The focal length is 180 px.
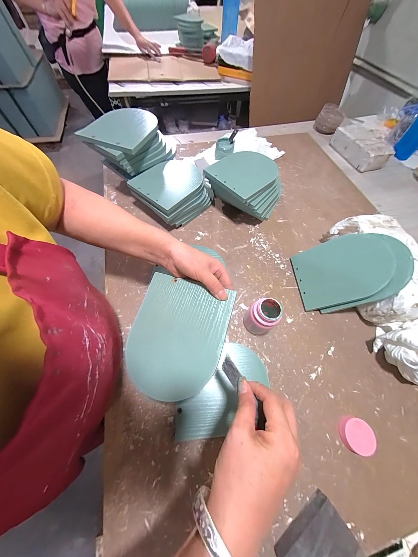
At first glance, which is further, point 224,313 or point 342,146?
point 342,146

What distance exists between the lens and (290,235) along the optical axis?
20.56 inches

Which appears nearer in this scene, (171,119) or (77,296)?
(77,296)

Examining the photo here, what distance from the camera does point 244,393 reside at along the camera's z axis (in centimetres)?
21.1

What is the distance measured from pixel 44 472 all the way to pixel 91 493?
49.63 inches

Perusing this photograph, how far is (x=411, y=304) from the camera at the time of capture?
1.059 ft

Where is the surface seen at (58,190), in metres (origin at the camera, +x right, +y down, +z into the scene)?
(-0.208, -0.122, 0.252)

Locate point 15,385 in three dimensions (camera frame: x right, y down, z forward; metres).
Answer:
(-0.150, 0.083, 0.141)

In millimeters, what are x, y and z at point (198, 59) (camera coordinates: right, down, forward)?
(-73, -1488, 1232)

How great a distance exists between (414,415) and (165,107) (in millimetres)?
1756

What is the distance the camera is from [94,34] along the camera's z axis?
1.23 metres

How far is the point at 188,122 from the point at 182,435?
6.580 ft

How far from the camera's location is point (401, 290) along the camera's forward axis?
1.110 feet

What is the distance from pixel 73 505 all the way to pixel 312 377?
4.459 feet

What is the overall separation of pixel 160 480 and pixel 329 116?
48.14 inches

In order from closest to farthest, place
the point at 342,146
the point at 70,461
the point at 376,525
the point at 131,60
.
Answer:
the point at 70,461, the point at 376,525, the point at 342,146, the point at 131,60

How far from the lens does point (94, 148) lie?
0.45m

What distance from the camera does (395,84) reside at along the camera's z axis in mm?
952

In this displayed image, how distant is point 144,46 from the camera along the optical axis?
126.6 centimetres

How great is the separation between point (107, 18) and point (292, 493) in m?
2.98

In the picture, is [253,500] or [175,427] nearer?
[253,500]

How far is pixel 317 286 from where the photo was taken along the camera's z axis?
41.0 centimetres

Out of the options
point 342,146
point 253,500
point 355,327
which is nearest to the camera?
point 253,500
